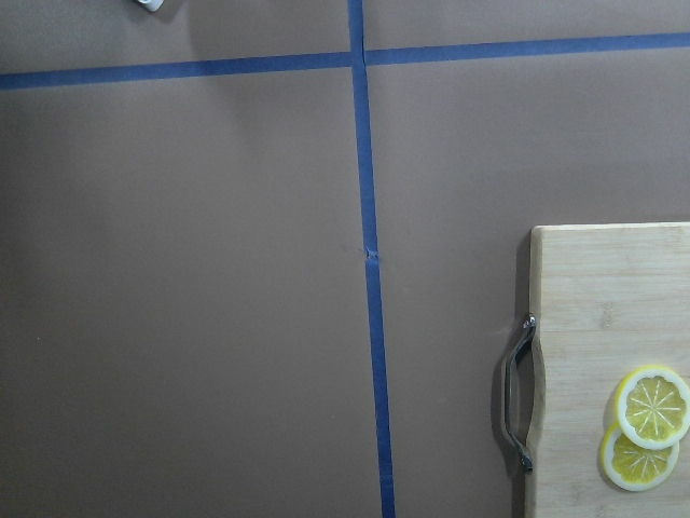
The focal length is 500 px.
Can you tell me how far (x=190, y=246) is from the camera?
1.174 feet

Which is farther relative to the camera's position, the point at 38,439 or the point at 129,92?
the point at 38,439

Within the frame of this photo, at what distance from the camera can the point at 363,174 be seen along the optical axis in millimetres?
356

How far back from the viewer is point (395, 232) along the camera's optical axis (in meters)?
0.361

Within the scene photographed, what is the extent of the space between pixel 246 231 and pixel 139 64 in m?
0.135

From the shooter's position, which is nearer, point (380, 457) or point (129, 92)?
point (129, 92)

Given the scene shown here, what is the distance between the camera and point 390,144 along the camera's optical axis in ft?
1.162

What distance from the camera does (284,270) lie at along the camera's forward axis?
1.186 ft

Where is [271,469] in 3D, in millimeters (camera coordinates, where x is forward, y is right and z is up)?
(377, -56, -156)

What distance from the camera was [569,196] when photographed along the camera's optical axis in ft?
1.186

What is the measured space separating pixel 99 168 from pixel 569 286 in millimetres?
340

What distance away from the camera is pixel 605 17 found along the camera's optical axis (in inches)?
13.75

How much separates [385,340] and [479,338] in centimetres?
6.9

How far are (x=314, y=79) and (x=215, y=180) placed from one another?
99mm

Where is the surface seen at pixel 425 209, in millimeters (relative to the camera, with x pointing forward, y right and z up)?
(360, 57, 37)

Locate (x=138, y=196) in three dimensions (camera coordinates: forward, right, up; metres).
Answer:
(0.353, -0.146, 0.046)

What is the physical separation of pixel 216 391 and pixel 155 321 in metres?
0.067

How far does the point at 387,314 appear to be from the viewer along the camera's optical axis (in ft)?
1.204

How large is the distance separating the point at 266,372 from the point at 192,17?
0.254 m

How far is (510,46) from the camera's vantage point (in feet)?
1.147
